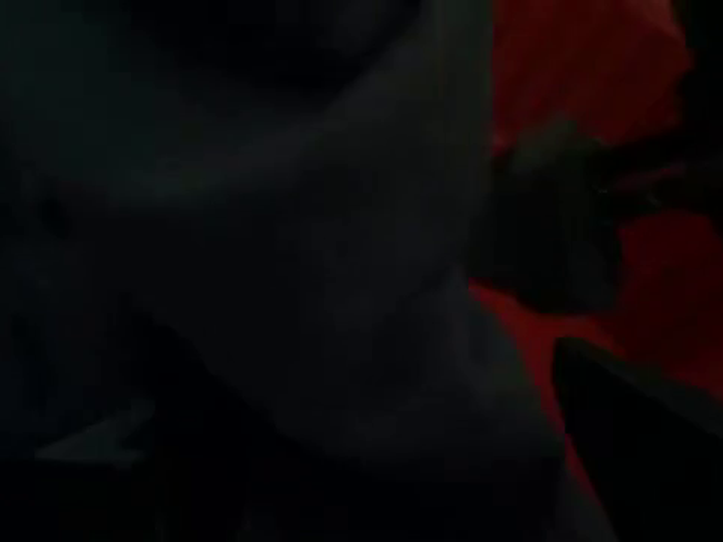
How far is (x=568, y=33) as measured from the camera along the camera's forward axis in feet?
1.153

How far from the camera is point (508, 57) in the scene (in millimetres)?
384

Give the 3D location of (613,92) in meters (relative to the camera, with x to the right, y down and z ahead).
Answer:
(0.184, -0.130, 0.348)

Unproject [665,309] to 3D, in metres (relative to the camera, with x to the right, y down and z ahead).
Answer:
(0.234, 0.030, 0.365)

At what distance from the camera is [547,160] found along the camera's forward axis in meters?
0.127

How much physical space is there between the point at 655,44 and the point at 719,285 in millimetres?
172

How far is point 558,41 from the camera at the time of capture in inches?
14.09

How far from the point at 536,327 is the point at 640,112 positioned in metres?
0.173

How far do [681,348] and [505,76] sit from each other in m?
0.251

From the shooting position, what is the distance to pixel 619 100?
0.347 metres

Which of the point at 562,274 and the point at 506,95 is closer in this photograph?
the point at 562,274

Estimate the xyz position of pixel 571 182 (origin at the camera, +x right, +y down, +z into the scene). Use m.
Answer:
(0.058, -0.024, 0.132)

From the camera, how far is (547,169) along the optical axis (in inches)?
4.93

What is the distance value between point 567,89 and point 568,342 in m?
0.327

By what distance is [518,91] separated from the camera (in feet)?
1.276

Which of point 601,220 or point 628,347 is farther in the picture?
point 628,347

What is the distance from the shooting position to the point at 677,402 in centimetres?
7.1

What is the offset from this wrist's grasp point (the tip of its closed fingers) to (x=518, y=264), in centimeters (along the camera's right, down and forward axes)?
(2.8, -2.2, 1.7)

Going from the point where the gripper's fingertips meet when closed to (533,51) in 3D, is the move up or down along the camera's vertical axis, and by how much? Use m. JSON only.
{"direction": "up", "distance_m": 0.189}

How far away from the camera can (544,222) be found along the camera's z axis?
0.125 meters

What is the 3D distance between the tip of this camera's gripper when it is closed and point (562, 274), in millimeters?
46

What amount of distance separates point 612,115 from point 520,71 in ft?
0.259

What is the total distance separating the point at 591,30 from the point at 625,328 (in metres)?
0.231
